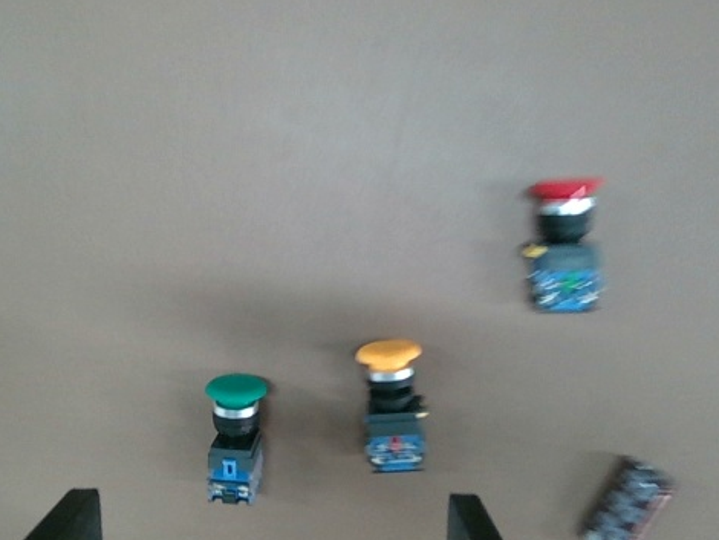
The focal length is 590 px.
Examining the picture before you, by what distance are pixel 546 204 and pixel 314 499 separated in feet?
0.814

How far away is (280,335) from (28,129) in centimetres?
21.9

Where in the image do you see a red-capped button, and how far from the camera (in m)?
(563, 247), 0.360 m

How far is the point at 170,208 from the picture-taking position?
38.7 cm

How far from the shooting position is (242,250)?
389 mm

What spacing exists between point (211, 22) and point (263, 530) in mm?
344

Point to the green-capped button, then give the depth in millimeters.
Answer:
(236, 436), 373 millimeters

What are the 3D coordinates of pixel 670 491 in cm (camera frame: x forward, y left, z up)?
(39.8, -20.6, -14.7)

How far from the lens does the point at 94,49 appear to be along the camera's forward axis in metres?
0.379

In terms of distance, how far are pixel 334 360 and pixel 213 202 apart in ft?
0.432

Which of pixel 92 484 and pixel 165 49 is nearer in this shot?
pixel 165 49

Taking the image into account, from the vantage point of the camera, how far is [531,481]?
1.310 ft

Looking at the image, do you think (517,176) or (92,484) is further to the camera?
(92,484)

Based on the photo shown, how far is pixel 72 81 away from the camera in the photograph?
381 millimetres

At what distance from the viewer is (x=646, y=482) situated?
1.232 ft

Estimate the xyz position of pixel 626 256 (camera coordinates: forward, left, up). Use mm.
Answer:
(385, -168, 8)

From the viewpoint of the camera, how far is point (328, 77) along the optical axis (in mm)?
378

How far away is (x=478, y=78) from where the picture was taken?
0.377m
